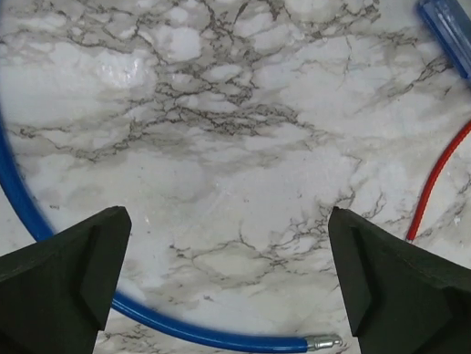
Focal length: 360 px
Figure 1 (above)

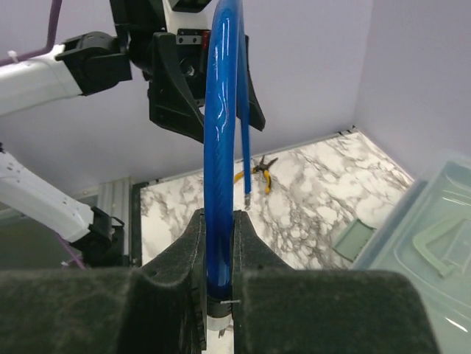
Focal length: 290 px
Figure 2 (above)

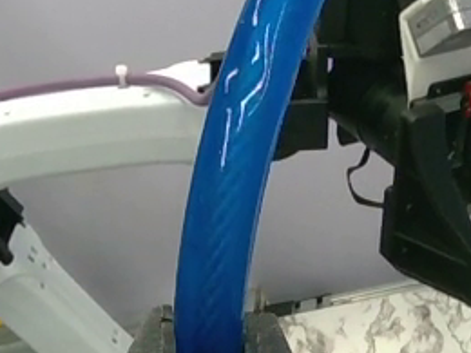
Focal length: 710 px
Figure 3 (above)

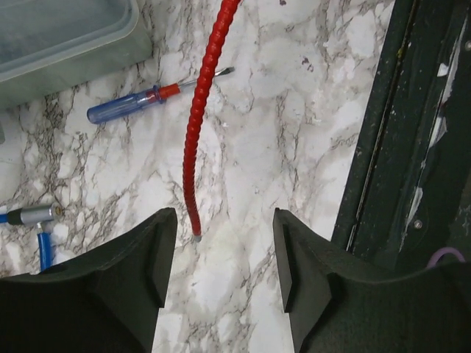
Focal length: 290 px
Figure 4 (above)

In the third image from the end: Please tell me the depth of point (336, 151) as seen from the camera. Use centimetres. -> Roughly 86.7 cm.
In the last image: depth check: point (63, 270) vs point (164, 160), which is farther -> Point (164, 160).
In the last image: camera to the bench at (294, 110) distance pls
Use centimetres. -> Roughly 37.7 cm.
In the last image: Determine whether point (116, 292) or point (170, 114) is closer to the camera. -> Point (116, 292).
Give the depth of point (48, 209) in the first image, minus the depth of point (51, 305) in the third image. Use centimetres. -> -28.9 cm.
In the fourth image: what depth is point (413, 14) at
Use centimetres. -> Roughly 36.8 cm.
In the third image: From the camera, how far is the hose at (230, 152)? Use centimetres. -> Roughly 10.8 cm.
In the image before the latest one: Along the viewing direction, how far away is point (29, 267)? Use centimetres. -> Roughly 53.8 cm.
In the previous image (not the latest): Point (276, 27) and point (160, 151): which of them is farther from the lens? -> Point (160, 151).
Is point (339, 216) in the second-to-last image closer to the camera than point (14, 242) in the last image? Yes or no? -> No.
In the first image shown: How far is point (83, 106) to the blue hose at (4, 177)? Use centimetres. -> Roughly 7.0 cm.
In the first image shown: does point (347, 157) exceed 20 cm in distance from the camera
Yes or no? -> Yes.
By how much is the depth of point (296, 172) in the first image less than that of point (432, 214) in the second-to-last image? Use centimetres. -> 11.2 cm.
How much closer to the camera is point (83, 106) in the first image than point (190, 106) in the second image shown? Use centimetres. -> 7.3 cm.
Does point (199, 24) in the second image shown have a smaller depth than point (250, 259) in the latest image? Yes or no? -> Yes.
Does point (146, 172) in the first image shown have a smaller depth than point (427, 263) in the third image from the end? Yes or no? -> Yes.
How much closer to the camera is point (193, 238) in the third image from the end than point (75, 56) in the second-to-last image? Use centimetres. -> 66.8 cm.
